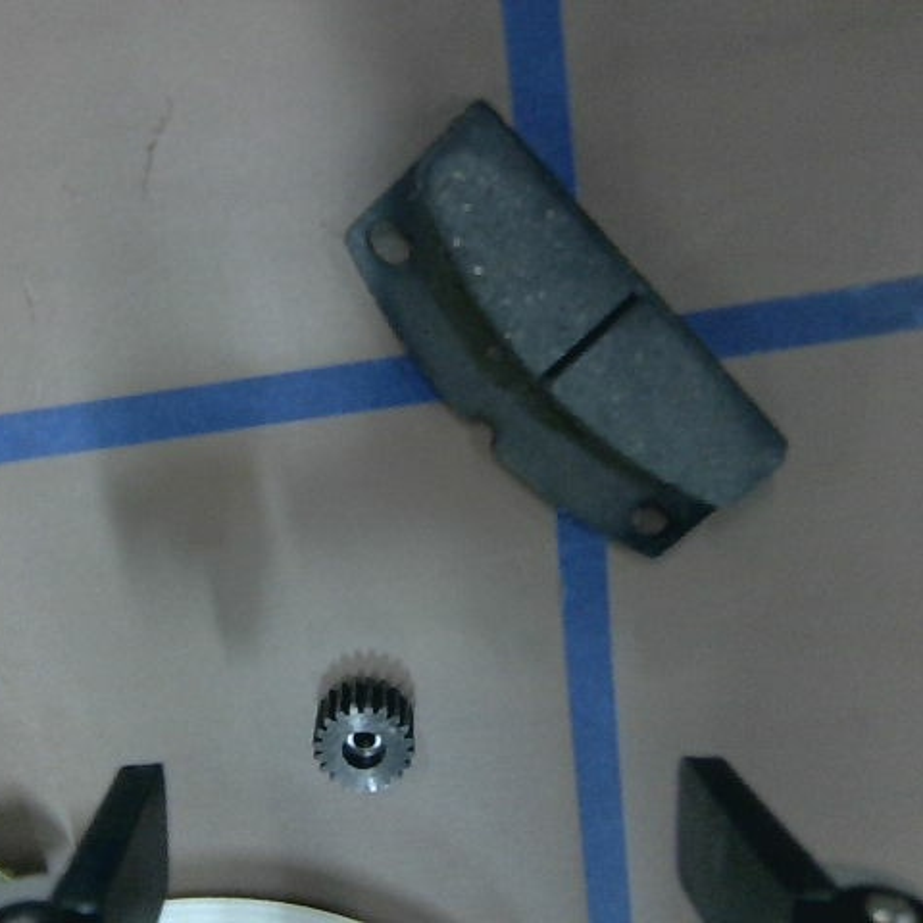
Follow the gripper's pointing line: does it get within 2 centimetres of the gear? Yes.
